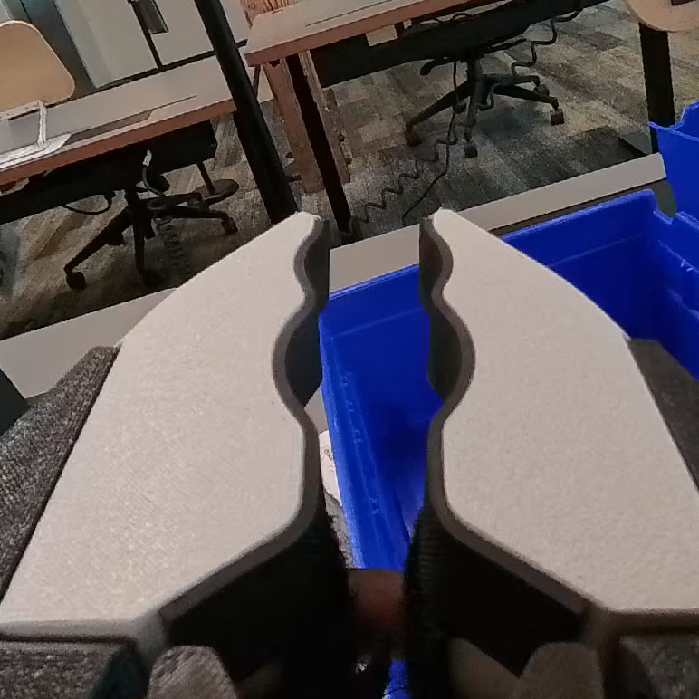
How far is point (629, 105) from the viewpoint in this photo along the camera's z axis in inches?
108.93

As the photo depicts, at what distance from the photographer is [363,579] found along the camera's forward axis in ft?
0.943

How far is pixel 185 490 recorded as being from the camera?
0.257ft

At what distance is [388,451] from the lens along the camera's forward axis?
17.92 inches

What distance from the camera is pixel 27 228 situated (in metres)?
3.734

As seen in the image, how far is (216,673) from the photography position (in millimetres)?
63

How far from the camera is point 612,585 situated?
0.222ft

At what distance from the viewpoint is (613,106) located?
2.785m
